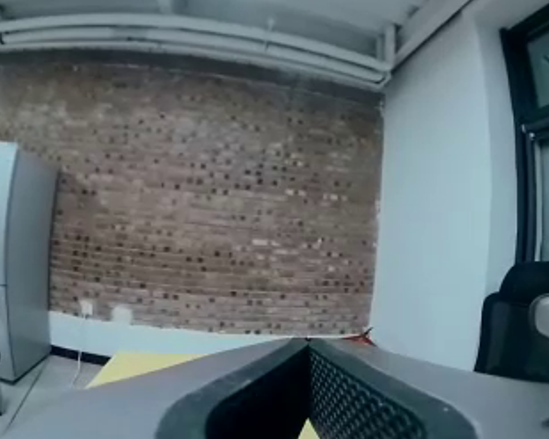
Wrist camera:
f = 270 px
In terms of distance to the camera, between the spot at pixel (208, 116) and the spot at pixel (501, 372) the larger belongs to the spot at pixel (208, 116).
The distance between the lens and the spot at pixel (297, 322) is 1.99 meters.
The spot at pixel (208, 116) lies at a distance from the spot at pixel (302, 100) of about 0.75 meters.
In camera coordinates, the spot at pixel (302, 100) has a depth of 2.03 meters.
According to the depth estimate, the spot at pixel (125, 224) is 1.81 meters from the camera.
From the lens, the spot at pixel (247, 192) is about 1.95 meters away.
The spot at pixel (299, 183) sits 2.01 meters from the camera.
